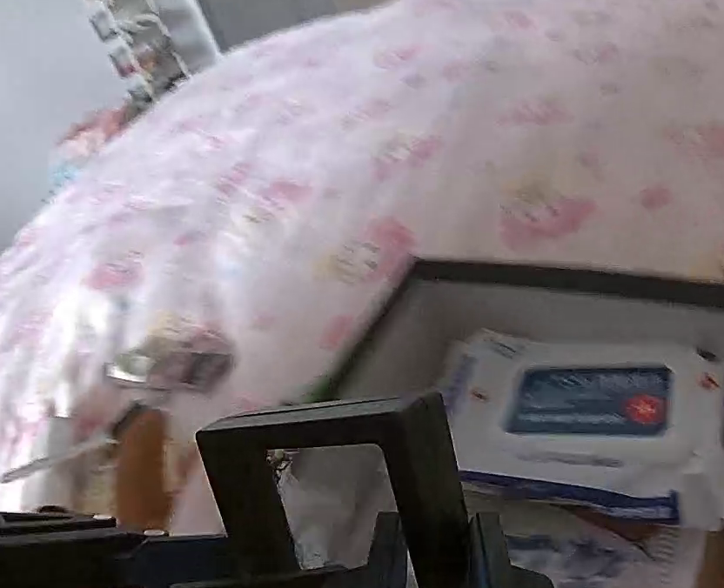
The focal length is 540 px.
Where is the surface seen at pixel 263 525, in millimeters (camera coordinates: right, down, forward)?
(-29, 63, 137)

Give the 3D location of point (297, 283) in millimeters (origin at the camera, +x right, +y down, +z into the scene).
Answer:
(-58, -10, 478)

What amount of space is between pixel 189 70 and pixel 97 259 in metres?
2.289

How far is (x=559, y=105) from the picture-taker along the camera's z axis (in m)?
0.572

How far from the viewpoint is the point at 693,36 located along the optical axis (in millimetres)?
623

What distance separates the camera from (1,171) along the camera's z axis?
190.1cm

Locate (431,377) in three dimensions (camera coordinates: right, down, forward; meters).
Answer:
(0.039, 0.047, 0.297)

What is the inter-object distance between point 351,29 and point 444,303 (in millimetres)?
908

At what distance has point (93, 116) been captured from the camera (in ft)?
7.193

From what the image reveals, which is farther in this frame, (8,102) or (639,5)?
(8,102)

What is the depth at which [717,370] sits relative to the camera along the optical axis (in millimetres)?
204

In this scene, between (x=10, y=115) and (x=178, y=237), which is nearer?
(x=178, y=237)

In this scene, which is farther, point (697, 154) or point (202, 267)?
point (202, 267)

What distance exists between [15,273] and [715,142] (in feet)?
3.566

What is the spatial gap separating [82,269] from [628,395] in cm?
69.8

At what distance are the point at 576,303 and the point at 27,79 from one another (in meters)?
2.524

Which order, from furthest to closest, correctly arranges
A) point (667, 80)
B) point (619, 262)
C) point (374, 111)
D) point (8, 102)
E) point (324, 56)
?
point (8, 102) → point (324, 56) → point (374, 111) → point (667, 80) → point (619, 262)

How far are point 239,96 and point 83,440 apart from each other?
2.578ft

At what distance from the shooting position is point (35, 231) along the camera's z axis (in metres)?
1.001

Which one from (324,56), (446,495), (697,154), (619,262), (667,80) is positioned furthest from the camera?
(324,56)

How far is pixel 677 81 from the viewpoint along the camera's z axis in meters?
0.540

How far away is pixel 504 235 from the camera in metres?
0.428

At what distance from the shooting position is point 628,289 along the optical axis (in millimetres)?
230
